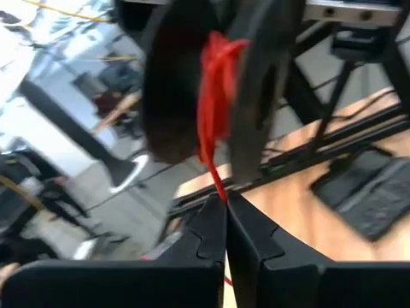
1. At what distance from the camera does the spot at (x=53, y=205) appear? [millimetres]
2860 millimetres
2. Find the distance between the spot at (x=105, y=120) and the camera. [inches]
125.5 inches
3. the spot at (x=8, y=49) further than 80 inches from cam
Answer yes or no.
Yes
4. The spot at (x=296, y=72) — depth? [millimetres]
1103 millimetres
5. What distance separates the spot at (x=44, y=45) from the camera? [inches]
148.8 inches
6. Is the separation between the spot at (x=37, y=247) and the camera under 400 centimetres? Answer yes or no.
Yes
